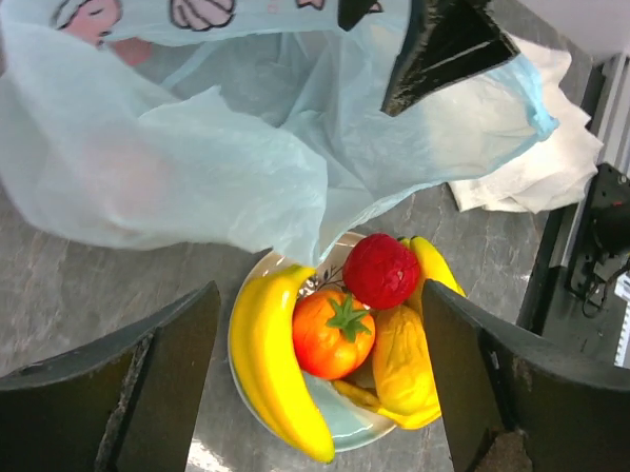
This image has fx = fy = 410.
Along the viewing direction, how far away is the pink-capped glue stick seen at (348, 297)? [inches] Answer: This photo doesn't show any pink-capped glue stick.
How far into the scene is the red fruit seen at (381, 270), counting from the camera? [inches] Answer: 13.8 inches
